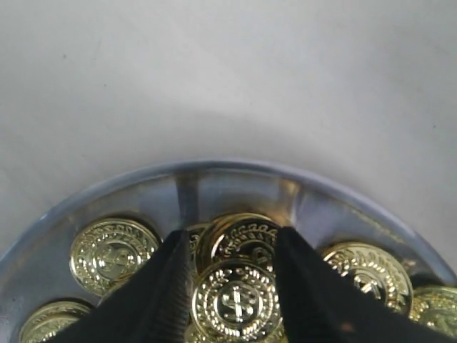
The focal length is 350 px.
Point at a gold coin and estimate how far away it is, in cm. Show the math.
Pixel: (375, 271)
Edges: (338, 244), (411, 299)
Size in the image = √((411 - 338)² + (299 - 244)²) = 91 px
True size ≈ 3.1 cm
Depth = focal length · true size / size in the image = 350 · 3.1 / 91 = 11.9 cm
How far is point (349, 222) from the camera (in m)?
0.119
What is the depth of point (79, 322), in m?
0.069
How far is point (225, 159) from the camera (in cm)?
13.0
